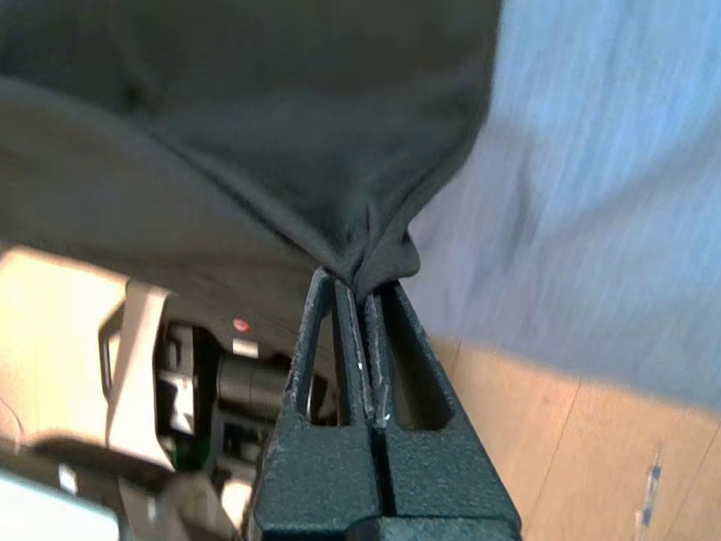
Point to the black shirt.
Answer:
(253,113)

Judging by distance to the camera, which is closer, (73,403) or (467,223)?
(467,223)

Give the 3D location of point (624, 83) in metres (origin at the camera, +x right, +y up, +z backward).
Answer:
(0.109, 0.078, -0.212)

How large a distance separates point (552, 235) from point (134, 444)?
2.593 ft

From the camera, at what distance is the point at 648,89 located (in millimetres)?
210

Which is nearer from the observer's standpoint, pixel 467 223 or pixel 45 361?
pixel 467 223

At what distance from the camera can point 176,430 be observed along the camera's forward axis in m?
0.803

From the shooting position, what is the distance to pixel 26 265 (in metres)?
1.134

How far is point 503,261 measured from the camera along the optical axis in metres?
0.255

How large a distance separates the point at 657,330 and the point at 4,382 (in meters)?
1.532

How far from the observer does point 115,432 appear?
80.1 centimetres

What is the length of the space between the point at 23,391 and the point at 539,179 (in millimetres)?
1453

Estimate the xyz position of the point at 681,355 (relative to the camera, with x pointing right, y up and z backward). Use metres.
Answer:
(0.154, -0.041, -0.247)

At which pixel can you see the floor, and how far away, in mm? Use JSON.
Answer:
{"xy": [553, 444], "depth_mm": 784}

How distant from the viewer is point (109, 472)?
0.411 metres

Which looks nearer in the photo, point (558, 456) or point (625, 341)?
point (625, 341)

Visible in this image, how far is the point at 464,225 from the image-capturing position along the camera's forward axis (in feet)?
0.835

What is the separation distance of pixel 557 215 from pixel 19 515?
15.45 inches

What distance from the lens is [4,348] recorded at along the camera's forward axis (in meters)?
1.214
